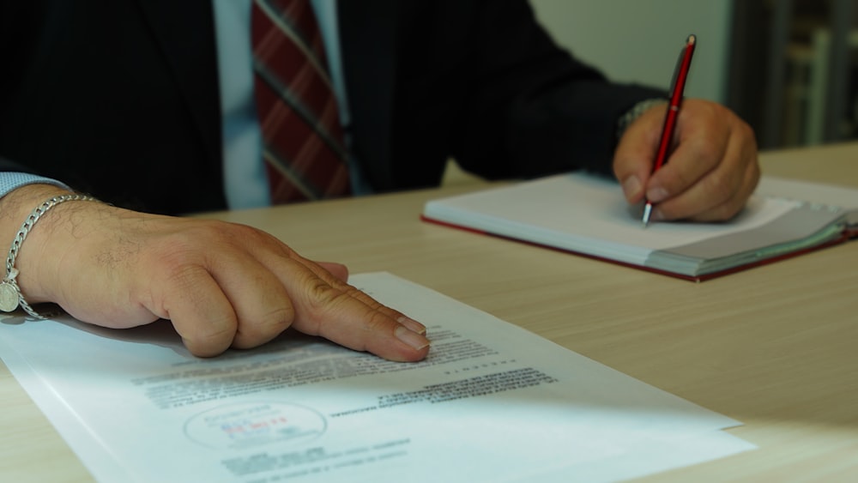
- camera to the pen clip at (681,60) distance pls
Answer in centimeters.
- Depth: 100cm.
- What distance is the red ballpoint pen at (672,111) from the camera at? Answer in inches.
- Approximately 39in.
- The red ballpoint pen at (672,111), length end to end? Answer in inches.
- That's around 5in.
